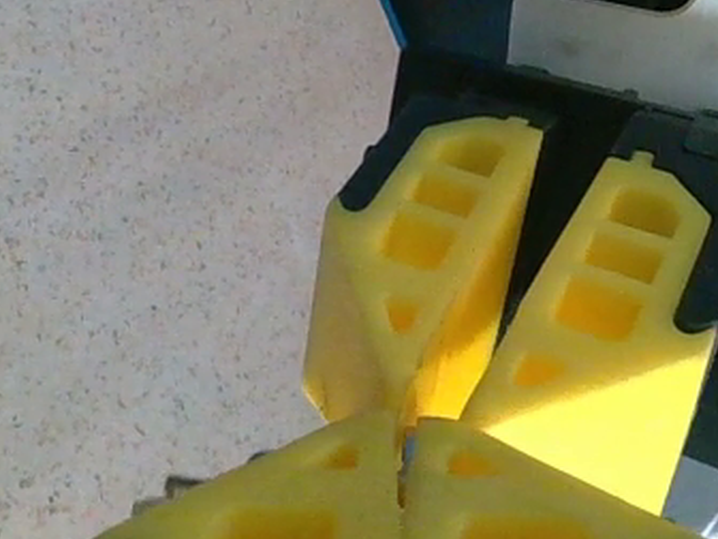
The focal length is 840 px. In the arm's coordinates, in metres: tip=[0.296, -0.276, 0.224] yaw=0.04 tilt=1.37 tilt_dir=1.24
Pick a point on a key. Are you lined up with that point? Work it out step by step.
Key: pixel (404, 445)
Where the gripper would land if lowered vertically: left of the image
Gap right in the image: about -0.011 m, ignoring height (the point only appears right of the landing spot because of the viewpoint)
Gap up in the image: about -0.003 m
Image right, in the arm's axes = (cos(yaw), sin(yaw)) = (cos(0.04), sin(0.04)) = (0.999, 0.040)
Image up, in the arm's axes = (-sin(yaw), cos(yaw)) = (-0.040, 0.999)
Move = gap right * image right + gap up * image up = -0.011 * (0.999, 0.040) + (-0.003) * (-0.040, 0.999) = (-0.011, -0.003) m
Goal = tip + move = (0.296, -0.276) + (-0.011, -0.003) = (0.285, -0.279) m
Distance to move = sqrt((-0.011)^2 + (-0.003)^2) = 0.011 m
Lined up (within 0.02 m)? 0.011 < 0.02, so yes
